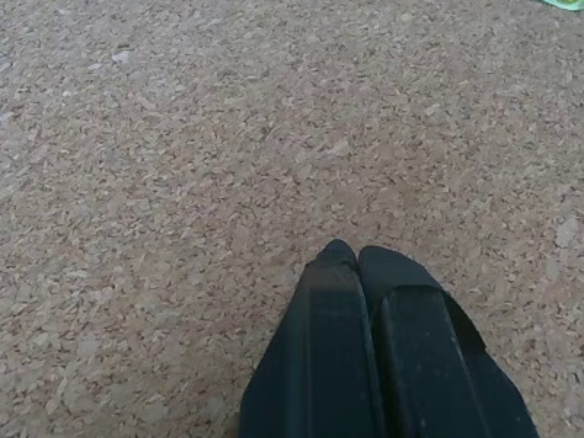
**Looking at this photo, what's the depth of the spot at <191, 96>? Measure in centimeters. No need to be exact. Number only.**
13

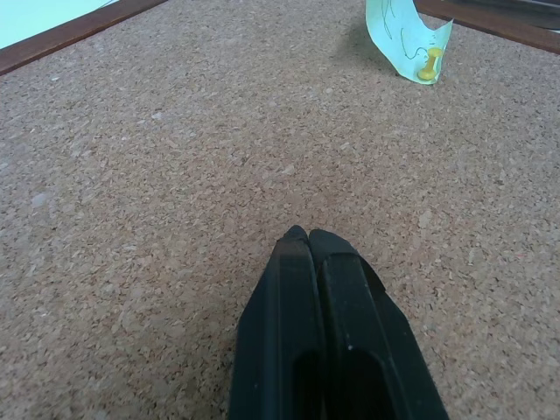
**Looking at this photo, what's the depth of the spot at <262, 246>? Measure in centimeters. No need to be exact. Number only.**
11

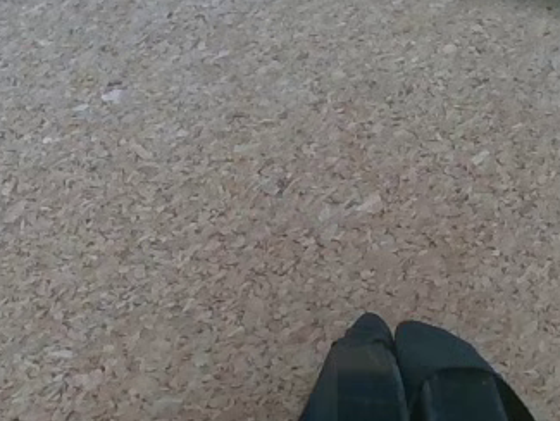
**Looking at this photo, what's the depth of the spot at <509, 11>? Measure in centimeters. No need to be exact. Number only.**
16

